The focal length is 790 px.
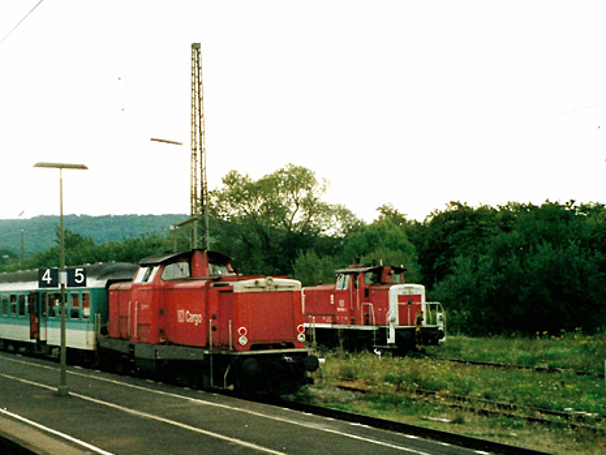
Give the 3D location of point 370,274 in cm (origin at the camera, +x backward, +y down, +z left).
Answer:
(-3030, 179, -258)

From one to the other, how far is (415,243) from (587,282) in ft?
92.3

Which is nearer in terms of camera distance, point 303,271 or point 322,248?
point 303,271

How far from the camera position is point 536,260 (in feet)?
117

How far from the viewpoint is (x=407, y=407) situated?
17.5m

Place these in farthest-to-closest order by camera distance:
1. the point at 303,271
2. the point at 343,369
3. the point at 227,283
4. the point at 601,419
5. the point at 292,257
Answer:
1. the point at 292,257
2. the point at 303,271
3. the point at 343,369
4. the point at 227,283
5. the point at 601,419

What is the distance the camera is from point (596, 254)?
35.6 m

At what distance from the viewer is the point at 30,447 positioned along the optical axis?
12360mm

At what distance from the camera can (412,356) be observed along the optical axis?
28223mm

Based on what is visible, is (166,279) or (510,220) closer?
(166,279)

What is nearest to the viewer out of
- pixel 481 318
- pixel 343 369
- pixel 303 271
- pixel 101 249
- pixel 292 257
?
pixel 343 369

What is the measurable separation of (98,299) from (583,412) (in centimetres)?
1686

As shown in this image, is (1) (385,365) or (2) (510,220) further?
(2) (510,220)

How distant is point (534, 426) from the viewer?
14.7m

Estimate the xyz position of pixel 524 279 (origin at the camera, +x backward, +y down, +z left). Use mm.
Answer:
(-35916, 2351, -9966)

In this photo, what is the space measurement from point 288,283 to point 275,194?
45.1 m

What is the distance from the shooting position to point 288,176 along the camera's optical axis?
2584 inches

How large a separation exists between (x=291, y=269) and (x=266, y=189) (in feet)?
22.7

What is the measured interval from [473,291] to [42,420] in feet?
88.7

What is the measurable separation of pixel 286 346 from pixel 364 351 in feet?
32.3

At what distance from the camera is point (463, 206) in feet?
195

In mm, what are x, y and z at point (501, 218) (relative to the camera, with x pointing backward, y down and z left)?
(-56497, -640, -14022)

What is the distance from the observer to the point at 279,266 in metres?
63.5
